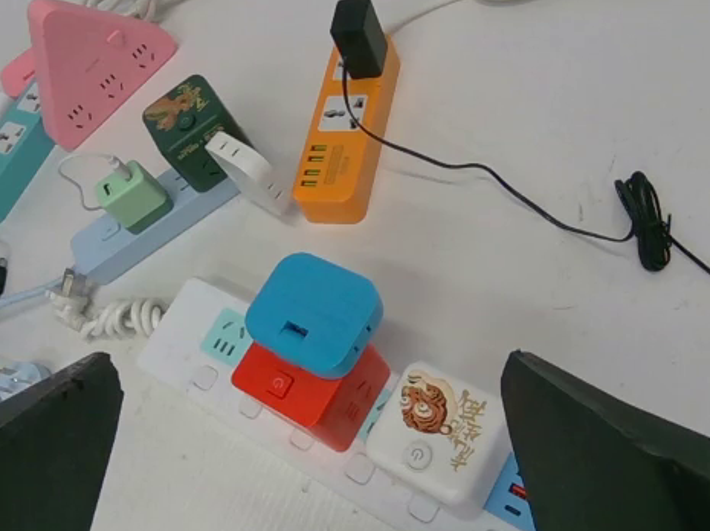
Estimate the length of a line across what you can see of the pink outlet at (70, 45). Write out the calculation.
True span ≈ 11.8 cm
Edge pixels: (30, 4), (125, 101)
Apparent span = √((125 - 30)² + (101 - 4)²) = 136 px
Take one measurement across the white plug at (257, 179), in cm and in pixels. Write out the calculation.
True span ≈ 7.2 cm
Edge pixels: (214, 136), (287, 209)
Apparent span = √((287 - 214)² + (209 - 136)²) = 103 px
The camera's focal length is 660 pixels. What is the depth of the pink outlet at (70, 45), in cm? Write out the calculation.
Depth = focal length · true span / apparent span = 660 · 11.8 / 136 = 57.3 cm
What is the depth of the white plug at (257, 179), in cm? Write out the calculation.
Depth = focal length · true span / apparent span = 660 · 7.2 / 103 = 46.1 cm
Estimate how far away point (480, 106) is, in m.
0.493
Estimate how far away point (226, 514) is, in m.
0.422
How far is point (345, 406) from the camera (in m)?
0.355
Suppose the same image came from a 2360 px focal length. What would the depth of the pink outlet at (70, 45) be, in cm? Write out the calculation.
Depth = focal length · true span / apparent span = 2360 · 11.8 / 136 = 204.8 cm
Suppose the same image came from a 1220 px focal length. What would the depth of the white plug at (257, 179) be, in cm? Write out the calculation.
Depth = focal length · true span / apparent span = 1220 · 7.2 / 103 = 85.3 cm
